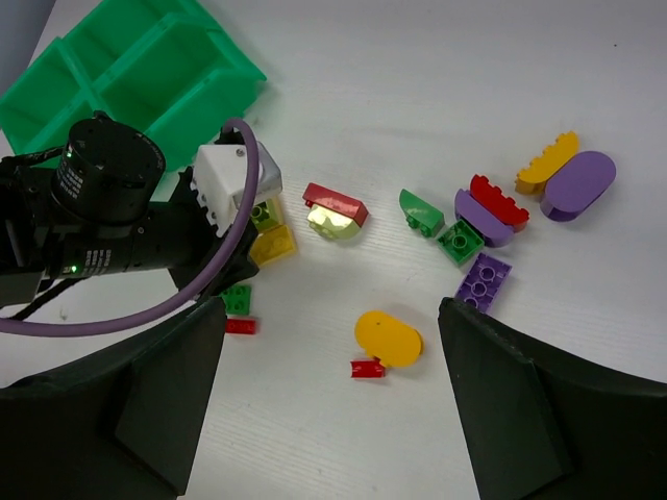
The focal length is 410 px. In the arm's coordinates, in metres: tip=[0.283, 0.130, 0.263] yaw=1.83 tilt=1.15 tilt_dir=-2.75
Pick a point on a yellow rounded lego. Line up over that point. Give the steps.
Yellow rounded lego: pixel (388, 339)
Where the gripper would land: (410, 339)
Error right in the picture: about -0.020 m
Error up in the picture: about 0.000 m
Picture right, in the arm's axes = (cos(yaw), sin(yaw)) = (cos(1.83), sin(1.83)) = (-0.256, 0.967)
Picture up, in the arm's axes = (-sin(yaw), cos(yaw)) = (-0.967, -0.256)
Move = error right * picture right + error up * picture up = -0.020 * (-0.256, 0.967) + 0.000 * (-0.967, -0.256) = (0.005, -0.019) m
New position = tip + move = (0.283, 0.130) + (0.005, -0.019) = (0.288, 0.111) m
Length of the move = sqrt(0.005^2 + (-0.019)^2) = 0.01965 m
Lined up already (within 0.02 m)? 0.01965 < 0.02, so yes
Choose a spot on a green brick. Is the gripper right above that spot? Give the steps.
Green brick: pixel (460, 242)
Where the gripper would land: (410, 339)
Error right in the picture: about 0.050 m
Error up in the picture: about 0.091 m
Picture right, in the arm's axes = (cos(yaw), sin(yaw)) = (cos(1.83), sin(1.83)) = (-0.256, 0.967)
Picture up, in the arm's axes = (-sin(yaw), cos(yaw)) = (-0.967, -0.256)
Move = error right * picture right + error up * picture up = 0.050 * (-0.256, 0.967) + 0.091 * (-0.967, -0.256) = (-0.101, 0.025) m
New position = tip + move = (0.283, 0.130) + (-0.101, 0.025) = (0.182, 0.155) m
Length of the move = sqrt((-0.101)^2 + 0.025^2) = 0.104 m
Lined up (within 0.02 m)? 0.104 >= 0.02, so no
